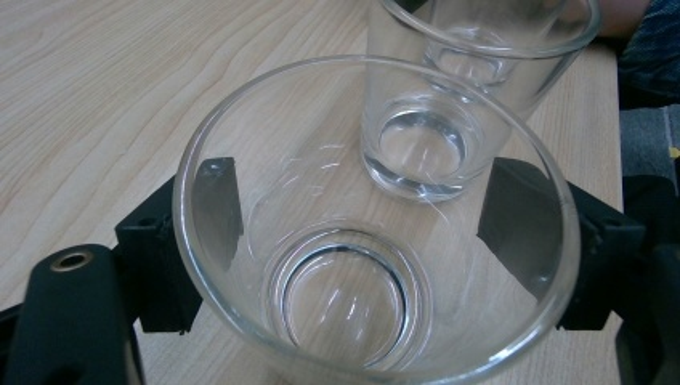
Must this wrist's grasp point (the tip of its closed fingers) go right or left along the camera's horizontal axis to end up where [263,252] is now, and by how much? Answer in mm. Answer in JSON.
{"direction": "left", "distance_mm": 34}

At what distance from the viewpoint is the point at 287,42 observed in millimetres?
236

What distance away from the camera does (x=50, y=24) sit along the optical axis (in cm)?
22.9

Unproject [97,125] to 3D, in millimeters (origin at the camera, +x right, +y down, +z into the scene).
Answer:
(-128, -35, 181)

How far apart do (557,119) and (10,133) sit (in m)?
0.301

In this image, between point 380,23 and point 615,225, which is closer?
point 615,225

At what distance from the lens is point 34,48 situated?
8.42 inches

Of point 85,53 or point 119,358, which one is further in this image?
point 85,53

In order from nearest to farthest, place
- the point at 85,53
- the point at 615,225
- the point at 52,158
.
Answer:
the point at 615,225 → the point at 52,158 → the point at 85,53

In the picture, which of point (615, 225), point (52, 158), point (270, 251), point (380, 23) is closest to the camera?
point (615, 225)

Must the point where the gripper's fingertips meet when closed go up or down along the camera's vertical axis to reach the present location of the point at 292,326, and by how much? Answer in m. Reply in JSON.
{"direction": "down", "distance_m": 0.050}

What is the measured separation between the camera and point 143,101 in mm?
194

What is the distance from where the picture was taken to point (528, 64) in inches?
4.23

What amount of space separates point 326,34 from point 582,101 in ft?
0.576

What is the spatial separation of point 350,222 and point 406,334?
0.171ft

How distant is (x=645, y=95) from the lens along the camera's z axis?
0.253 meters

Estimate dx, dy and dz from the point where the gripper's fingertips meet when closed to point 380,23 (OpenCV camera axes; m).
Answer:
(0.009, -0.051, 0.006)

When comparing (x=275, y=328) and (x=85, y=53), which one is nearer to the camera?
(x=275, y=328)

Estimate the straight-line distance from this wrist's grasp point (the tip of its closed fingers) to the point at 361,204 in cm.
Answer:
5.0

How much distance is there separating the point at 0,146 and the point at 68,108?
1.36 inches

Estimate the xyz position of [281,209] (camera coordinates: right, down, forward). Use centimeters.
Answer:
(-2.4, 0.7, 14.3)

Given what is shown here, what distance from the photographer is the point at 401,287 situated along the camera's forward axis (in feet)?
0.434

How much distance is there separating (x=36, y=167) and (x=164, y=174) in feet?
0.197

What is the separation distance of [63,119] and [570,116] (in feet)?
0.949

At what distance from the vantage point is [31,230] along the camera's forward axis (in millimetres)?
146

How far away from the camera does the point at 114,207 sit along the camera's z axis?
15.4 cm

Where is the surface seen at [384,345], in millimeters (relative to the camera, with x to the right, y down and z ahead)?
(15, 51, 115)
